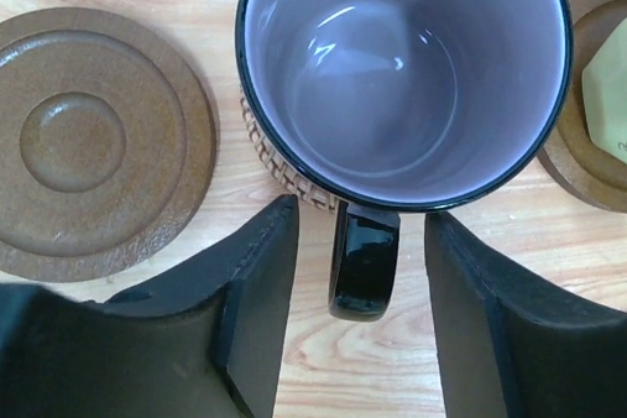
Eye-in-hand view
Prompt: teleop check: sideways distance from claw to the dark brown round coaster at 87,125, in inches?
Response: 4.4 inches left

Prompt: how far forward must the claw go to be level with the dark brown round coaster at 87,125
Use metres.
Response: Around 0.049 metres

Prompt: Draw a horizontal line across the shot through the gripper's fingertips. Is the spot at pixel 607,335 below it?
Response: Yes

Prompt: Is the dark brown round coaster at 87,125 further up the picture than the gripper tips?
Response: Yes

